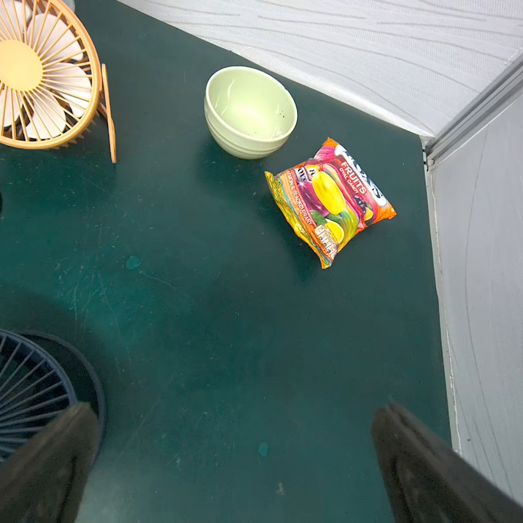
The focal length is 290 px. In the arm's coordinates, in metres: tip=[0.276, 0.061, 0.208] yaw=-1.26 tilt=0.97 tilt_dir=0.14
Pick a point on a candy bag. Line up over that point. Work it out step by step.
Candy bag: at (329, 198)
Going straight down, the gripper lands at: (174, 421)
Gap right in the picture: about 0.160 m
Gap up in the picture: about 0.227 m
Picture right, in the arm's axes = (cos(yaw), sin(yaw)) = (cos(-1.26), sin(-1.26)) = (0.306, -0.952)
Picture up, in the arm's axes = (-sin(yaw), cos(yaw)) = (0.952, 0.306)
Move = gap right * picture right + gap up * picture up = 0.160 * (0.306, -0.952) + 0.227 * (0.952, 0.306) = (0.265, -0.083) m
Target = tip + move = (0.276, 0.061) + (0.265, -0.083) = (0.541, -0.022) m
Length of the move = sqrt(0.265^2 + (-0.083)^2) = 0.278 m
Already lined up (within 0.02 m)? 0.278 >= 0.02, so no
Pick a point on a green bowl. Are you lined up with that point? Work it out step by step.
Green bowl: at (250, 106)
Going straight down, the gripper lands at: (174, 421)
Gap right in the picture: about 0.066 m
Gap up in the picture: about 0.369 m
Picture right, in the arm's axes = (cos(yaw), sin(yaw)) = (cos(-1.26), sin(-1.26)) = (0.306, -0.952)
Picture up, in the arm's axes = (-sin(yaw), cos(yaw)) = (0.952, 0.306)
Move = gap right * picture right + gap up * picture up = 0.066 * (0.306, -0.952) + 0.369 * (0.952, 0.306) = (0.371, 0.050) m
Target = tip + move = (0.276, 0.061) + (0.371, 0.050) = (0.647, 0.111) m
Length of the move = sqrt(0.371^2 + 0.050^2) = 0.374 m
Lined up (within 0.02 m)? 0.374 >= 0.02, so no
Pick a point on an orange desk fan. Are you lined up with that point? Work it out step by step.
Orange desk fan: at (15, 73)
Going straight down, the gripper lands at: (174, 421)
Gap right in the picture: about -0.179 m
Gap up in the picture: about 0.258 m
Picture right, in the arm's axes = (cos(yaw), sin(yaw)) = (cos(-1.26), sin(-1.26)) = (0.306, -0.952)
Picture up, in the arm's axes = (-sin(yaw), cos(yaw)) = (0.952, 0.306)
Move = gap right * picture right + gap up * picture up = -0.179 * (0.306, -0.952) + 0.258 * (0.952, 0.306) = (0.191, 0.249) m
Target = tip + move = (0.276, 0.061) + (0.191, 0.249) = (0.467, 0.310) m
Length of the move = sqrt(0.191^2 + 0.249^2) = 0.314 m
Lined up (within 0.02 m)? 0.314 >= 0.02, so no
